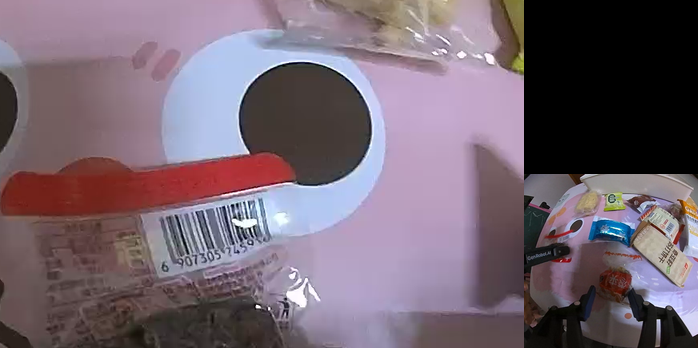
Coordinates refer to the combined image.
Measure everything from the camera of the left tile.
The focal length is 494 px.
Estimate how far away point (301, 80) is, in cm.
14.8
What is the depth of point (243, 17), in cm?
15.2
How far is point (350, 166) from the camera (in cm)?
14.3
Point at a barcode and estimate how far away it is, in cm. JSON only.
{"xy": [213, 234], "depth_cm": 12.7}
